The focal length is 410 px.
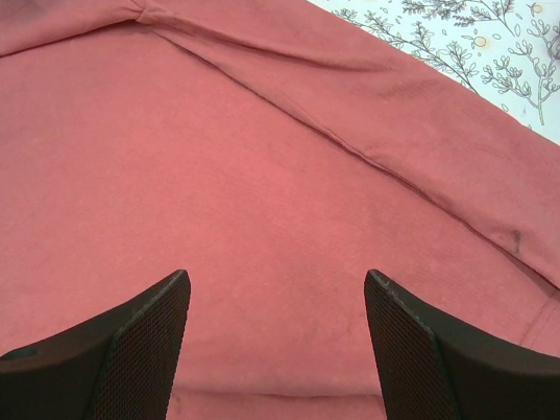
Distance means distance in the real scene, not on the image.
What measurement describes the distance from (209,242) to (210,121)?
94mm

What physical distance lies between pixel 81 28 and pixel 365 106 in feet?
0.797

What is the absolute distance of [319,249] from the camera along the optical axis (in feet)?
0.915

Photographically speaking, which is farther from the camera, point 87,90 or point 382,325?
point 87,90

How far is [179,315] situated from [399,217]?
19.0 cm

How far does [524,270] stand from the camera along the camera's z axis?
0.871 ft

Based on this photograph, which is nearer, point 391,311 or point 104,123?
point 391,311

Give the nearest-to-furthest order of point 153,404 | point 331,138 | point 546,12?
point 153,404 < point 331,138 < point 546,12

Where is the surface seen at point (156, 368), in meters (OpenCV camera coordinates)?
(-0.033, 0.043, 0.109)

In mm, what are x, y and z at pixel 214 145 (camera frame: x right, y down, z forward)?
(-49, -48, 307)

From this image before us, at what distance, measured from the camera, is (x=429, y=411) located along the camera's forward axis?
84mm

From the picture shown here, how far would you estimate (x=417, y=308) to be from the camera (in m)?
0.104

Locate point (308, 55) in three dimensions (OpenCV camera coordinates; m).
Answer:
(0.022, -0.117, 0.317)

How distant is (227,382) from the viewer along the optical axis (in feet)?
0.836

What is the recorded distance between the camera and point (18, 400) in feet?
0.173

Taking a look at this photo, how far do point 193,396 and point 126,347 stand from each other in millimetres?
190

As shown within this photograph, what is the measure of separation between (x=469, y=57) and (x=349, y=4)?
0.343ft

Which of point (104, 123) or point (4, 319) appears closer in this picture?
point (4, 319)

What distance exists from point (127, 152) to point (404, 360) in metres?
0.269

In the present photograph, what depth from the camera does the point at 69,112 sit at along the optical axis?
325 millimetres

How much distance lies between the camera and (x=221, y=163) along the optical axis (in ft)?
0.993

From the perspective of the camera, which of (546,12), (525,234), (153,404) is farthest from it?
(546,12)

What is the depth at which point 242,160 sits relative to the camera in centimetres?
30.2
